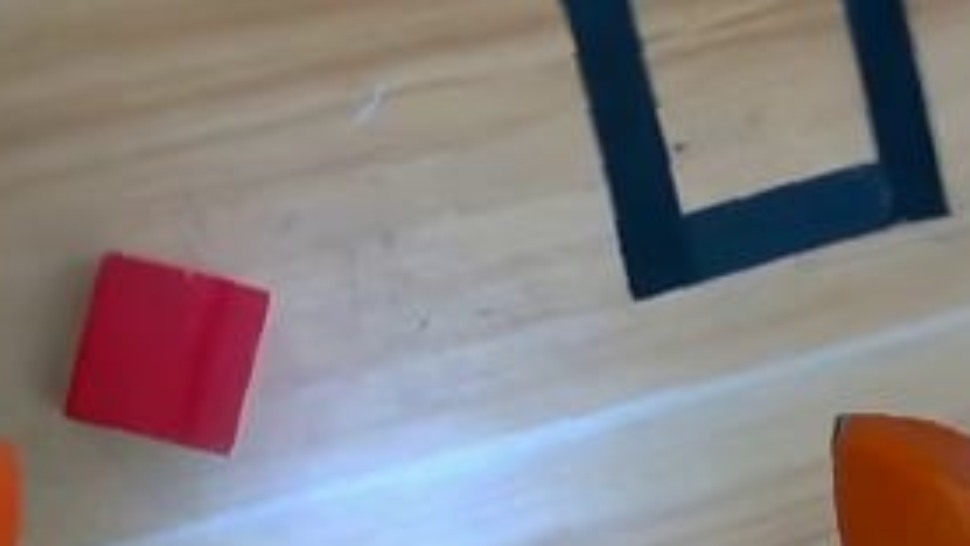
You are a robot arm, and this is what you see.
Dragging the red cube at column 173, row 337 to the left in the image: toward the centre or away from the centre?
Away from the centre.
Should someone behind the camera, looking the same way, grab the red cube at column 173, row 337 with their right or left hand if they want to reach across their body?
Right.
